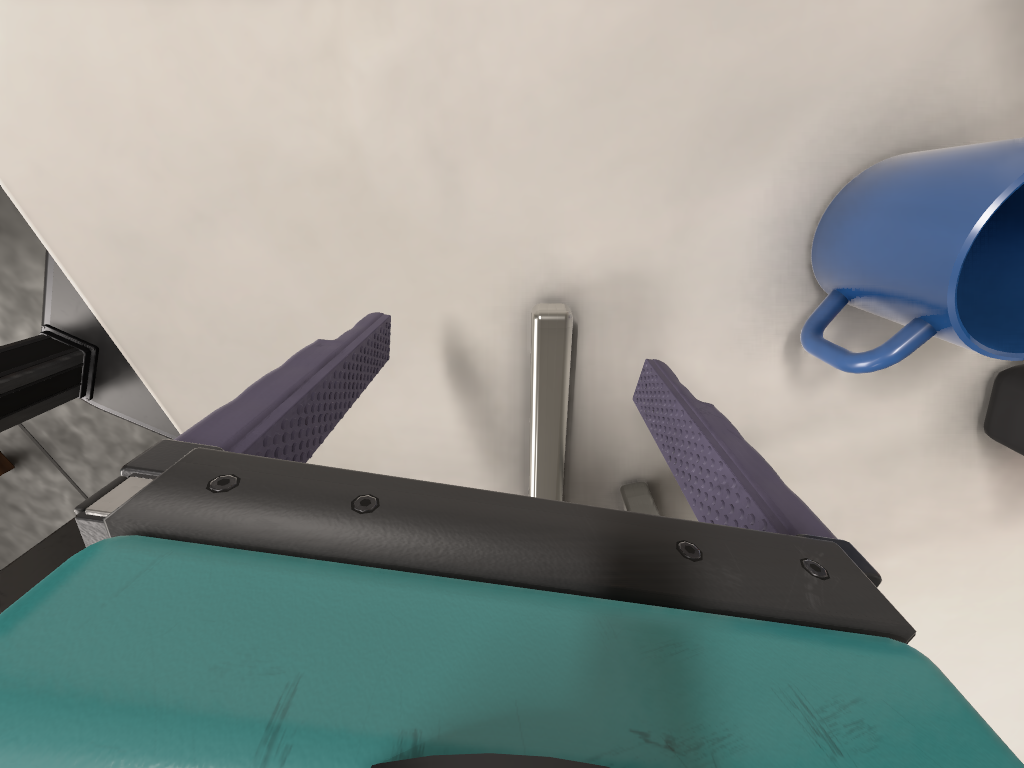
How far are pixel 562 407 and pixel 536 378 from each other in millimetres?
28

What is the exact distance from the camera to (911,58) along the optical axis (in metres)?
0.210

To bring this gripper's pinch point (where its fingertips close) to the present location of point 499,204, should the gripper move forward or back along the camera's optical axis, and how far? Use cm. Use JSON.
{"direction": "forward", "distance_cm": 3.7}

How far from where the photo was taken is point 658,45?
211 mm

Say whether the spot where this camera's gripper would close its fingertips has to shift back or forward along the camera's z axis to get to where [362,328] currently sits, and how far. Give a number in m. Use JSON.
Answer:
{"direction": "back", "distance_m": 0.033}

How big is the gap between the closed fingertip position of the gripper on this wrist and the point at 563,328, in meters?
0.056

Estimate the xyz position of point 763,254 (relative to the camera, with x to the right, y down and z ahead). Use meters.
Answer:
(0.157, -0.081, 0.253)

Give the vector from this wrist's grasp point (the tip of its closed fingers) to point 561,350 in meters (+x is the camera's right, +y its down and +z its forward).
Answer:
(0.029, -0.008, 0.048)

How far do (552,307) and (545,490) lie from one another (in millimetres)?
137

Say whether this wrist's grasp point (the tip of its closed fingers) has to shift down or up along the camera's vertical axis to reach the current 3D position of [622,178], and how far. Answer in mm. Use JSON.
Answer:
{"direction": "up", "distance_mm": 107}

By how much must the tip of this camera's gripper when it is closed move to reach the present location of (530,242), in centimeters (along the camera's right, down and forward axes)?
(0.9, -7.6, 4.6)

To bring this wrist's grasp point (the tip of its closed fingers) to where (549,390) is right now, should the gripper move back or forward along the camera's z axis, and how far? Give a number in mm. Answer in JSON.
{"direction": "forward", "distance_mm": 60}

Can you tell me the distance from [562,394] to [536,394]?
0.017 meters

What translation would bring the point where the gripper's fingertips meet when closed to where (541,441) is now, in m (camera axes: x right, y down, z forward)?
(0.018, 0.054, 0.077)

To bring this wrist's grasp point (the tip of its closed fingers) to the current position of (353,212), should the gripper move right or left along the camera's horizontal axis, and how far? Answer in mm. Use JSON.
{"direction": "left", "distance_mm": 100}

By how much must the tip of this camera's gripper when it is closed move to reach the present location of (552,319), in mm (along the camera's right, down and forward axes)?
(22, -26, 40)

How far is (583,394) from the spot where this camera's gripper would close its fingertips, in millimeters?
105

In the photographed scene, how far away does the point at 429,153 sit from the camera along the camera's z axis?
235 millimetres

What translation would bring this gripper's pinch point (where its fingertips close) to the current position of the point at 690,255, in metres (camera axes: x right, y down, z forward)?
(0.110, -0.068, 0.047)

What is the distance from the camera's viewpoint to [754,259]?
0.835 ft
